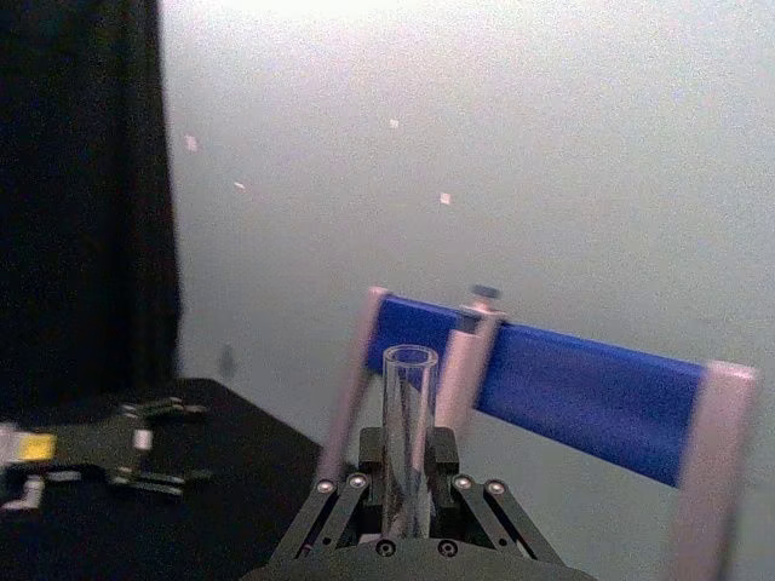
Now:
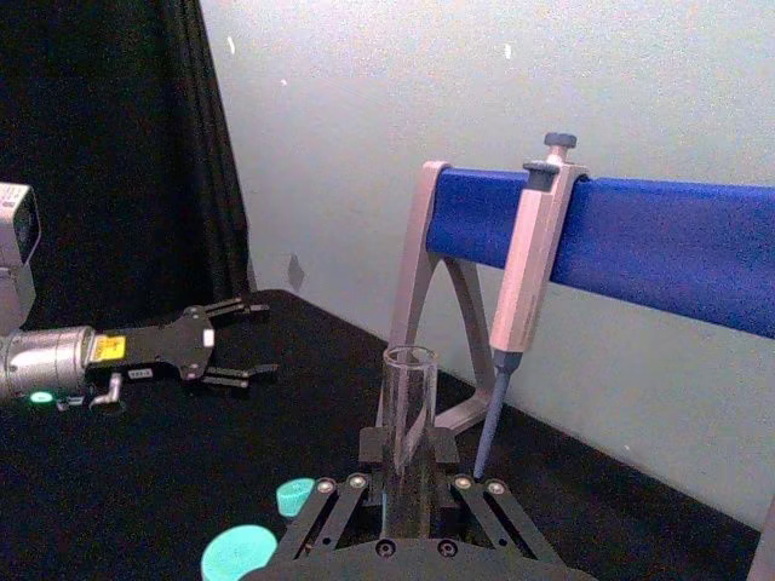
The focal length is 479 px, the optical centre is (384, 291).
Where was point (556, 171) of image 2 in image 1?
[482, 317]
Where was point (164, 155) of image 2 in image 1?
[105, 236]
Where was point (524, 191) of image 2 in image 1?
[456, 332]
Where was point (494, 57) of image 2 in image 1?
[433, 200]
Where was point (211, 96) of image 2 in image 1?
[163, 185]
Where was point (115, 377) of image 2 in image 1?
[32, 479]
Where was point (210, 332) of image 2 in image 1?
[145, 433]
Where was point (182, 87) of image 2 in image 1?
[135, 175]
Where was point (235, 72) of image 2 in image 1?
[192, 168]
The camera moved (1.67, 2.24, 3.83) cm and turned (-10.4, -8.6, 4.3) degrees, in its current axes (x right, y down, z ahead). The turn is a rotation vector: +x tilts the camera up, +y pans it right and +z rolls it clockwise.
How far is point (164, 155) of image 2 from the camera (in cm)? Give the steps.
In image 1: (105, 236)
Lens distortion: small
Without the rotation = (105, 236) rotated by (10.4, 8.6, -4.3) degrees = (181, 170)
Parallax in x = 181 − 164 = 17 px
Pixels from centre = 181 − 384 = -203 px
Depth = (focal length × move right − pixels from centre × move ahead) ÷ parallax = (479 × 1.67 − (-203) × 3.83) ÷ 17 = (799.93 − (-777.49)) ÷ 17 = 1577.42 ÷ 17 = 92.8 cm
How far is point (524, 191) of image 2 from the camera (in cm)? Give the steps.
In image 1: (456, 332)
Lens distortion: small
Without the rotation = (456, 332) rotated by (10.4, 8.6, -4.3) degrees = (532, 236)
Parallax in y = 236 − 191 = 45 px
Pixels from centre = 236 − 291 = -55 px
Depth = (focal length × move down − pixels from centre × move ahead) ÷ parallax = (479 × 2.24 − (-55) × 3.83) ÷ 45 = (1072.96 − (-210.65)) ÷ 45 = 1283.61 ÷ 45 = 28.5 cm
